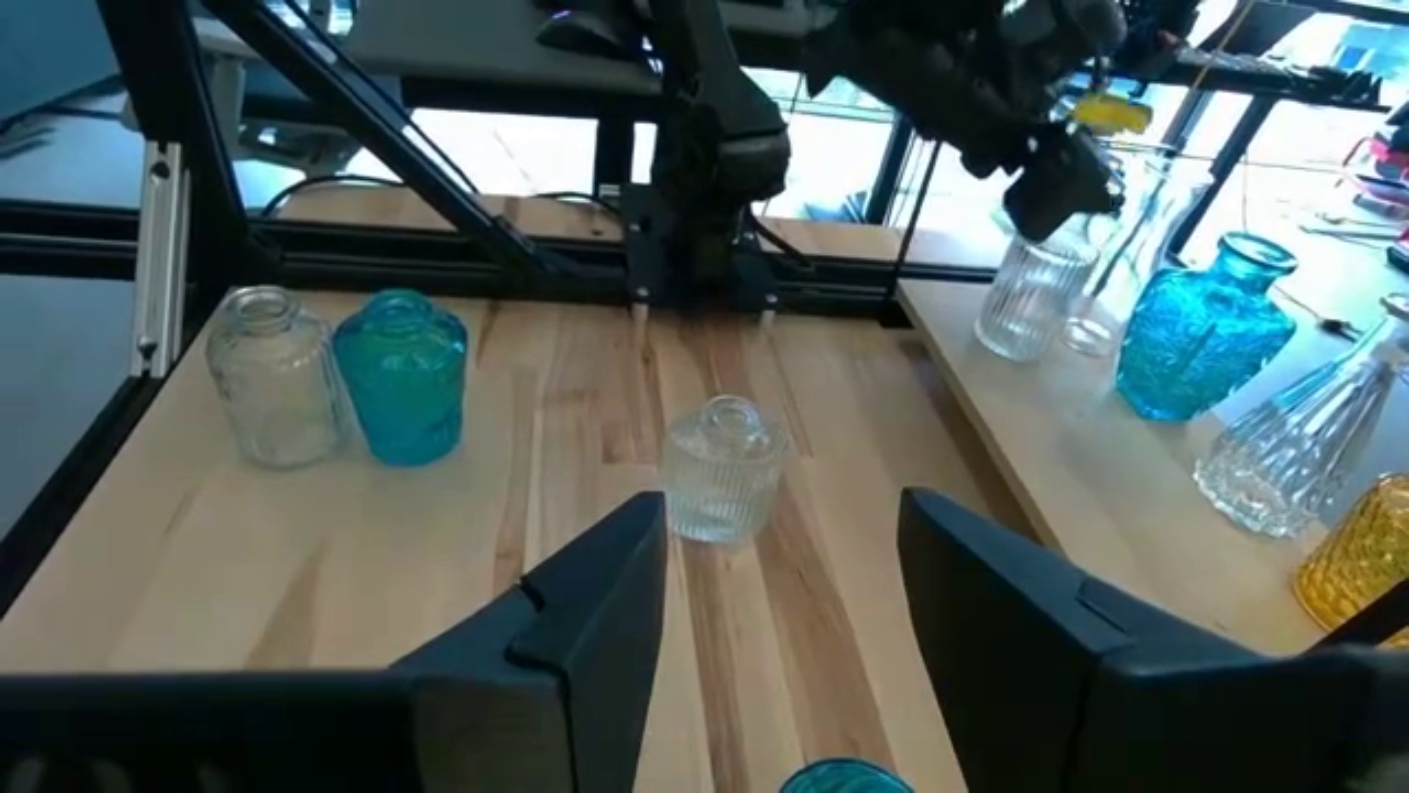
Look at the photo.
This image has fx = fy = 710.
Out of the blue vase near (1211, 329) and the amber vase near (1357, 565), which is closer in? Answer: The amber vase.
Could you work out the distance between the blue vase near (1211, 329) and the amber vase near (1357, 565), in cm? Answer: Approx. 15.8 cm.
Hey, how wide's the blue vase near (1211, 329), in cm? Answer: Approx. 9.1 cm.
